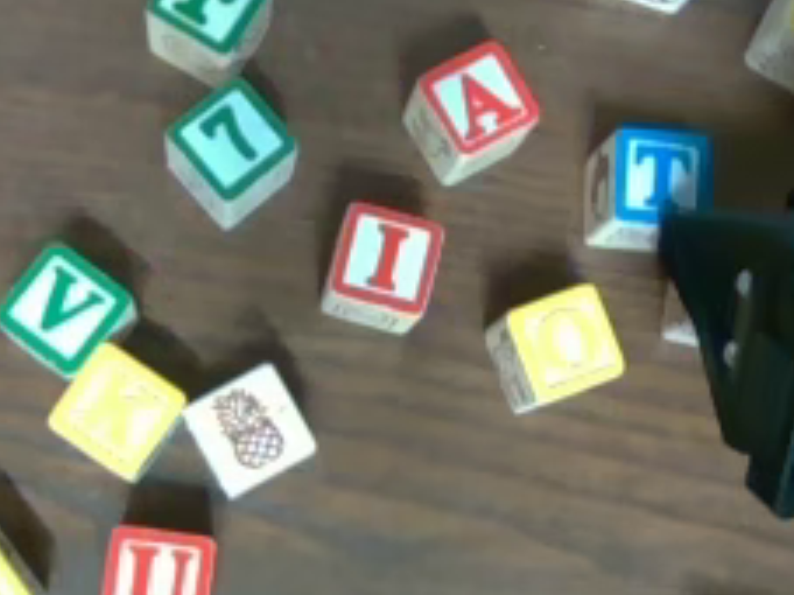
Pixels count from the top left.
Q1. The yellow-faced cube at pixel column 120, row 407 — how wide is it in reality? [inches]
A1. About 1.2 inches, judging by the image.

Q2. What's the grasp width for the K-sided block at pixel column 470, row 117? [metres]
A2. I'd put it at 0.038 metres.

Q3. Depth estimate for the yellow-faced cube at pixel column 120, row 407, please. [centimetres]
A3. Around 33.2 centimetres.

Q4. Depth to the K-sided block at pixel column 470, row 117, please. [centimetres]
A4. Roughly 34.9 centimetres.

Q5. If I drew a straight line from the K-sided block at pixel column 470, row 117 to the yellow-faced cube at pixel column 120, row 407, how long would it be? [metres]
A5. Roughly 0.139 metres in a straight line.

